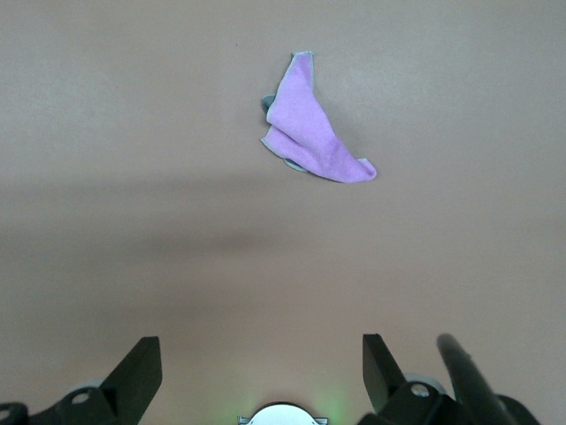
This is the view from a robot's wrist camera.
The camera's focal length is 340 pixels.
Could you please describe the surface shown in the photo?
A smooth, plain beige-grey surface
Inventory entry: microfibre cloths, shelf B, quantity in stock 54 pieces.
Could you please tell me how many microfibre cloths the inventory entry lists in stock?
The entry lists 54 pieces in stock.
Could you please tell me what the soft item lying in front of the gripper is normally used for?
It is normally used for wiping or cleaning surfaces.
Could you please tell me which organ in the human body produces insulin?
The pancreas
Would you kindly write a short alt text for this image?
A crumpled purple cloth lies on a plain surface ahead of a robot gripper's black fingers.
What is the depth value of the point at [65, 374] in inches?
about 27.0 inches
